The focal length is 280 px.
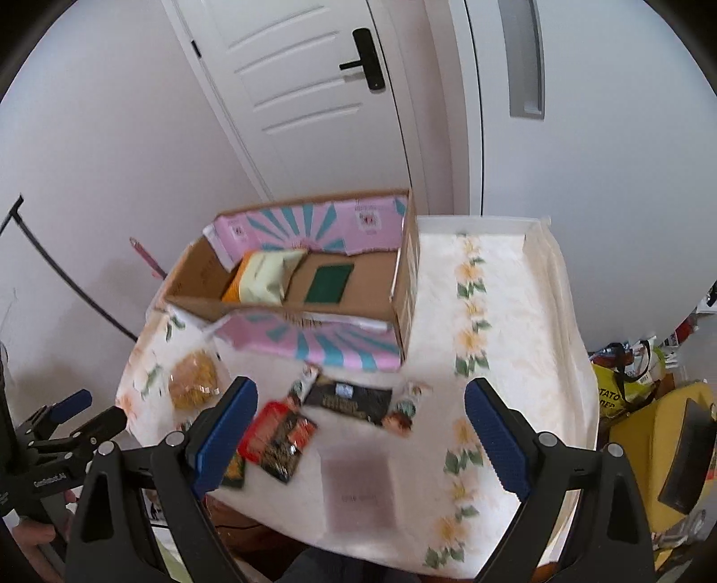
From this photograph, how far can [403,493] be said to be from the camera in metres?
0.20

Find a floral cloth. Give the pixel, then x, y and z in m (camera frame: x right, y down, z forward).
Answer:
(489, 323), at (0.145, 0.019, 0.282)

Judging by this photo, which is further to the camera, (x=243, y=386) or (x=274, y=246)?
(x=274, y=246)

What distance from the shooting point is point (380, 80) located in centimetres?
75.6

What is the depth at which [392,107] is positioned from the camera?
854 mm

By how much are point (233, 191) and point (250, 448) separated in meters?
1.26

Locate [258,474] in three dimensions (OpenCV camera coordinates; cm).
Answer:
(-10.8, 18.1, 24.2)

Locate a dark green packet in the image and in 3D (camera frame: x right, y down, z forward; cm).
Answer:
(330,284), at (-3.8, -3.0, 36.3)

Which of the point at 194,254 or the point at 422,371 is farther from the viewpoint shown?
the point at 194,254

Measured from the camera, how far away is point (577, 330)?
19.5 centimetres

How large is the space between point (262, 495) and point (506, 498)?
24.1 cm

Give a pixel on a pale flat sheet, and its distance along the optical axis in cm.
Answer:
(361, 491), 18.9 cm

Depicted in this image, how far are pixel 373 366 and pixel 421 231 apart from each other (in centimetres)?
20.3

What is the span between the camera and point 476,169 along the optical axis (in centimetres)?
30.0

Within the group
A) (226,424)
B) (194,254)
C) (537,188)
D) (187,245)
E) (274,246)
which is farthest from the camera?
(187,245)

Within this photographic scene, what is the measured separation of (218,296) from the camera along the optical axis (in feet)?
1.30

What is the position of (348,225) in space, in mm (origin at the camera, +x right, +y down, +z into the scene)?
(-13, -104, 342)

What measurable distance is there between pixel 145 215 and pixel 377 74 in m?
0.99

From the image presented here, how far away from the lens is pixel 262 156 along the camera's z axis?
1.14 meters

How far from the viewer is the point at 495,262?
326 millimetres
